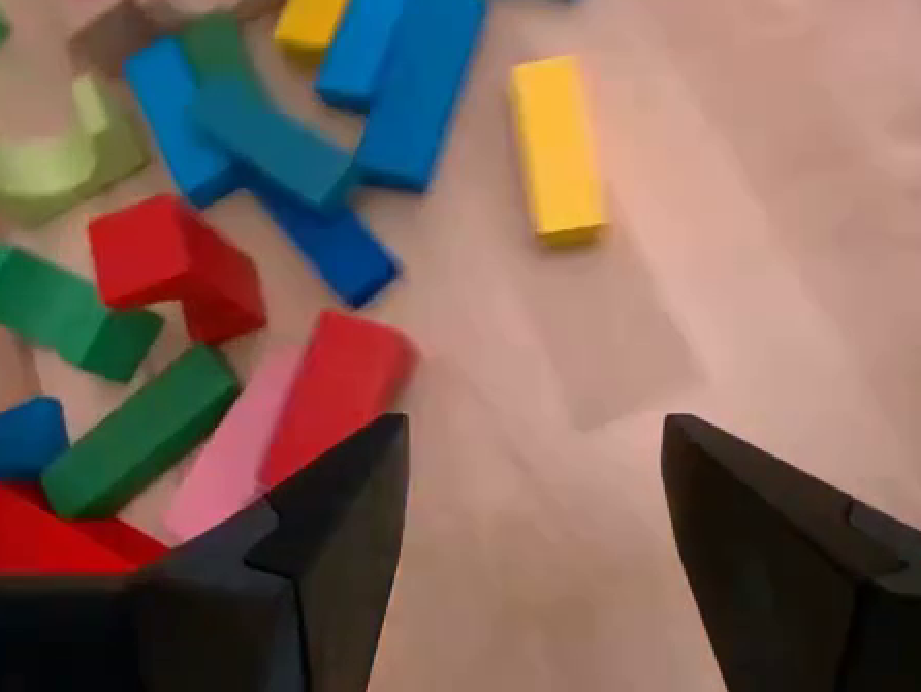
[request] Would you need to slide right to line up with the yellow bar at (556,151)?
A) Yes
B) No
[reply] A)
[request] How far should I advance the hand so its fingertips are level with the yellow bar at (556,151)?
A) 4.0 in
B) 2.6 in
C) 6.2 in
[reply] C)
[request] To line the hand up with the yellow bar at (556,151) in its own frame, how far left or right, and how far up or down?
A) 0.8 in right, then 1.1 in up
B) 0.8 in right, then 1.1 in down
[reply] A)
